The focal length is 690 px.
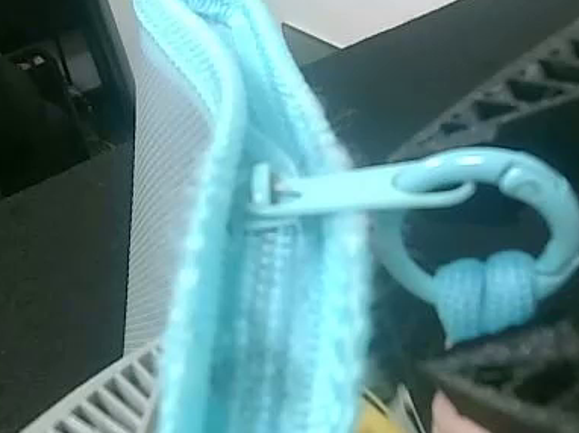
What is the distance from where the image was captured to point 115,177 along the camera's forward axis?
0.379m

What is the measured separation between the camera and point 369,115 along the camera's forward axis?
387mm

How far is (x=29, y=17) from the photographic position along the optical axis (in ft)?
5.090

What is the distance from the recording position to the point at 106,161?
0.390 metres

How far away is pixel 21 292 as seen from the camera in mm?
330

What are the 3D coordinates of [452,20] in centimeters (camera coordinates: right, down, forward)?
(10.3, -12.4, 44.2)

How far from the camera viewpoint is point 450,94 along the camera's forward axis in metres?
0.389

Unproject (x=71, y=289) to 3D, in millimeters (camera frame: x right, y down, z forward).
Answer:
(-104, 35, 326)

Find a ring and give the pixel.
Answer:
[508, 227]

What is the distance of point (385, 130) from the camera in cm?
37.5

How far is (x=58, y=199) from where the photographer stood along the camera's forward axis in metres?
0.374
